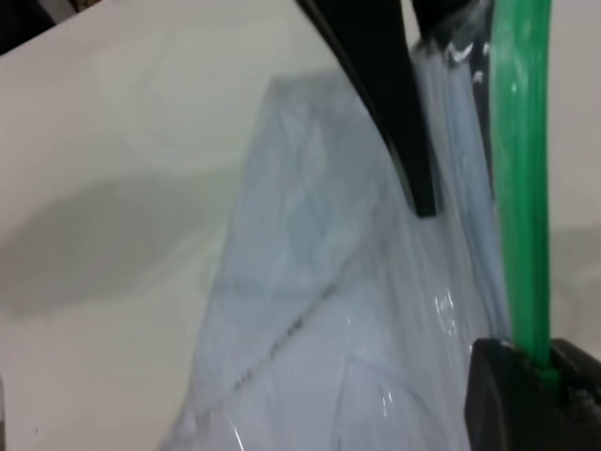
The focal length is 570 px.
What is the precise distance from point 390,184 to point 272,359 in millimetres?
126

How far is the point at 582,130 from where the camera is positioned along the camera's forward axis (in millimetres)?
327

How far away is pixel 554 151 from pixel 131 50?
1.290ft

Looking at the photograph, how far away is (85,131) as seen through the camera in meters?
0.49

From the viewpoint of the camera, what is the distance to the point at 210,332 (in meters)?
0.33

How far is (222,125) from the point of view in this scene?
0.43 m

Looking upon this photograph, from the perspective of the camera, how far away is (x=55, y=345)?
366 millimetres

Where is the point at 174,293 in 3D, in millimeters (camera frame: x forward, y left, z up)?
(358, 76, -40)

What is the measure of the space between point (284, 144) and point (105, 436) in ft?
0.71

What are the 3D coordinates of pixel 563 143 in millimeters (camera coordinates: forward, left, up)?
(326, -152, 49)

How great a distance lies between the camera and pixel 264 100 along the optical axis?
433 mm

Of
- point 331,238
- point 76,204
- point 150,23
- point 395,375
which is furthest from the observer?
point 150,23

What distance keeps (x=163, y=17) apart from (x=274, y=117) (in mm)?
218

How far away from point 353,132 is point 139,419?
22.1 cm

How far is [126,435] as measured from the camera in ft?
1.02

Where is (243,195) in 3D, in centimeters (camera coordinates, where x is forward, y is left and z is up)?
(38.6, 3.5, 2.3)

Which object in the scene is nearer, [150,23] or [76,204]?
[76,204]

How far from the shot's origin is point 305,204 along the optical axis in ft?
1.19

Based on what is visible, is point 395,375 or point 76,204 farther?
point 76,204

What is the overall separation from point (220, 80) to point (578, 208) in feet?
0.95

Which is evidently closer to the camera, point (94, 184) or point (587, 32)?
point (587, 32)

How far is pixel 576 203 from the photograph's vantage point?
302 millimetres

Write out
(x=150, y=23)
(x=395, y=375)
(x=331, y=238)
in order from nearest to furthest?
(x=395, y=375) < (x=331, y=238) < (x=150, y=23)
